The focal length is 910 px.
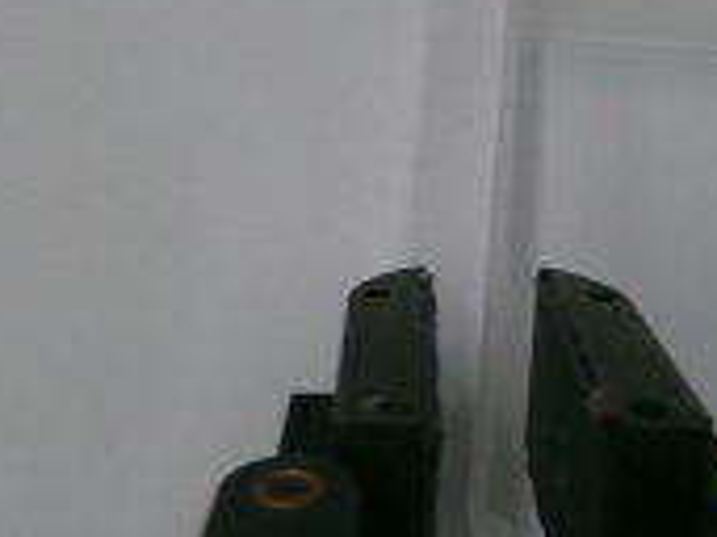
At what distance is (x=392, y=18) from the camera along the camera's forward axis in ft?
0.462

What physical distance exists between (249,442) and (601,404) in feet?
0.194

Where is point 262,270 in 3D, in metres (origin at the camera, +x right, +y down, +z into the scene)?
(-0.013, 0.000, 0.127)

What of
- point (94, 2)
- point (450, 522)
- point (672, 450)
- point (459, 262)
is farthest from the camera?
point (94, 2)

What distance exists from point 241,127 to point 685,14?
0.069 metres

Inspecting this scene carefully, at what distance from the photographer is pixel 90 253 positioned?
130 mm

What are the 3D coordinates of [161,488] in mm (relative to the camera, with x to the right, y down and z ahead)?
(-25, 28, 117)

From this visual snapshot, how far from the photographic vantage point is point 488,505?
9.3 centimetres

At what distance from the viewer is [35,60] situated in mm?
143

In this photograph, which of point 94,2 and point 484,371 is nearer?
point 484,371

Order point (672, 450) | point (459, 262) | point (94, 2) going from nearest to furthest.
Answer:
point (672, 450)
point (459, 262)
point (94, 2)

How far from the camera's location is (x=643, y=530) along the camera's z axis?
6.9 cm

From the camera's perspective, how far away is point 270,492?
0.067m

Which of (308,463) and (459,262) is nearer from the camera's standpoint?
(308,463)

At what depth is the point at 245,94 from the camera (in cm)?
13.8

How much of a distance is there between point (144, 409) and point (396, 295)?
0.047 m

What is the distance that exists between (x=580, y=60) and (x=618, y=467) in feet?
0.271

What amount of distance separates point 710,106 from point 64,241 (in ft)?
0.312

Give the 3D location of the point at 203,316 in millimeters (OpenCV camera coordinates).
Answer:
(-21, 7, 125)

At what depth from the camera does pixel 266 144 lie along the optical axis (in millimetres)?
134

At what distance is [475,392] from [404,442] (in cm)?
3.0

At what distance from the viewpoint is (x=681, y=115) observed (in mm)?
131

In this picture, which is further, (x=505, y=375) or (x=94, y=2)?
(x=94, y=2)
